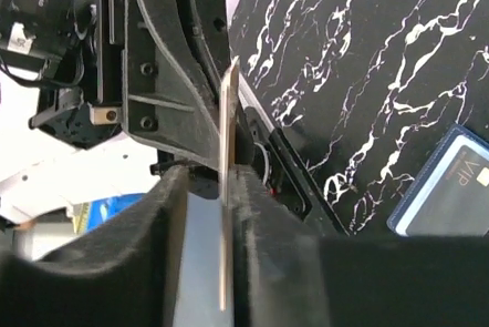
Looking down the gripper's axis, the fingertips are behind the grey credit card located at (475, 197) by 0.07 m.
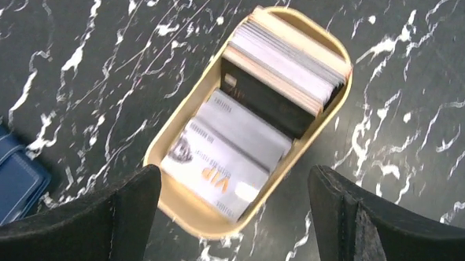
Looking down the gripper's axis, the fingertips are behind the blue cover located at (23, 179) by 0.08 m.
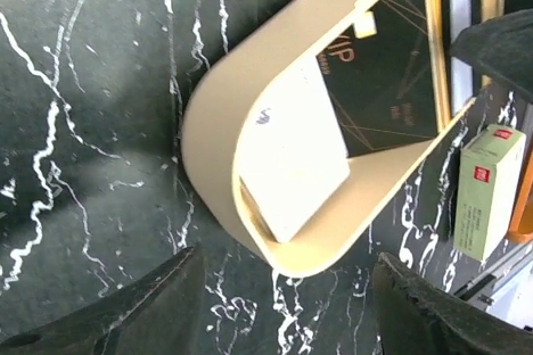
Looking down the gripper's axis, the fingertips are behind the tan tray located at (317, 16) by 0.08 m.
